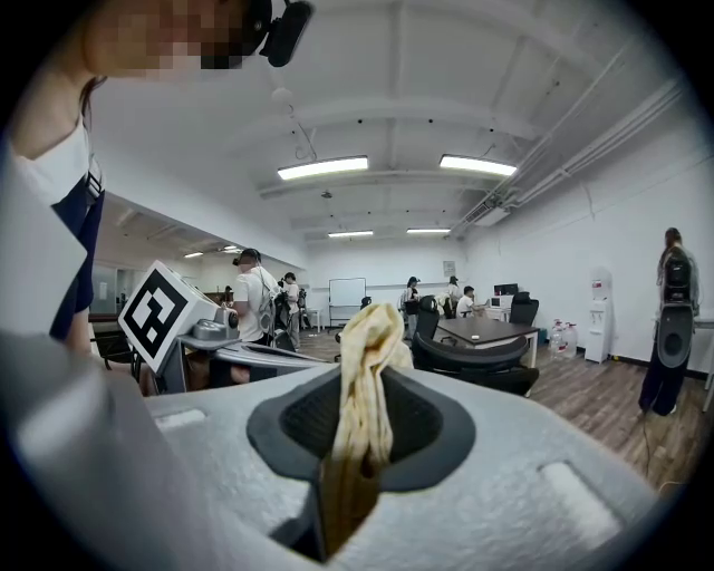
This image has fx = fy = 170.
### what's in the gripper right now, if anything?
a cream-yellow piece of fabric

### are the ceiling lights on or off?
The ceiling lights are on.

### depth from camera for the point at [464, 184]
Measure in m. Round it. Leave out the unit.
3.2

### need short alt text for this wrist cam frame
Fisheye view from a gripper holding pale yellow fabric in a white-walled room with several people working in the background.

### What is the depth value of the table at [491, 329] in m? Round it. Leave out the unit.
1.6

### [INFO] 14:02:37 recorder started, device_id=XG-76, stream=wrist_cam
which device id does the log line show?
XG-76

